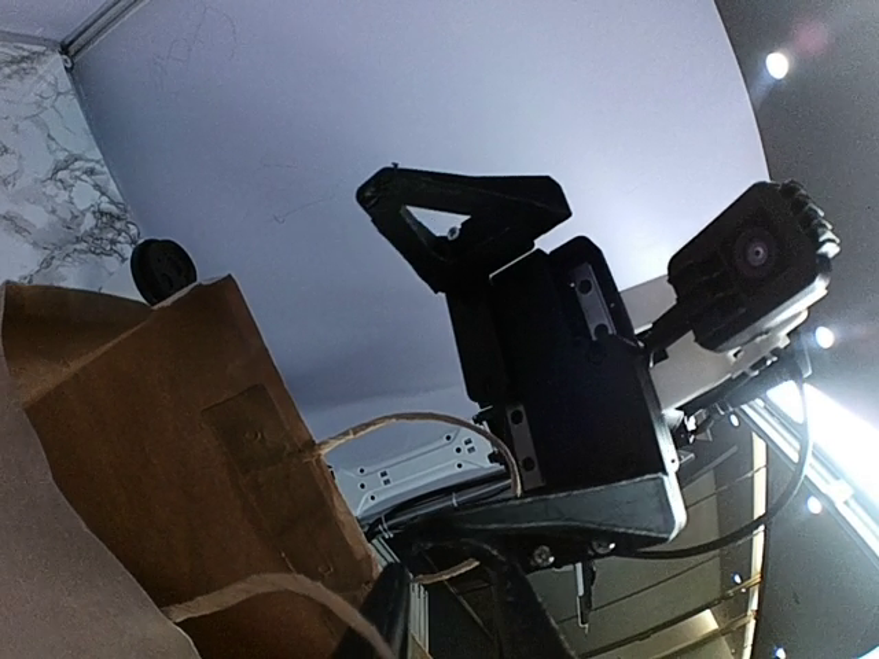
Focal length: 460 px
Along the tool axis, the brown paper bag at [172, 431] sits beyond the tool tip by 0.100 m.
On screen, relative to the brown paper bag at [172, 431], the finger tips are lower.
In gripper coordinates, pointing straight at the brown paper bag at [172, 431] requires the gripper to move down.
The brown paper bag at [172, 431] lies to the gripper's left.
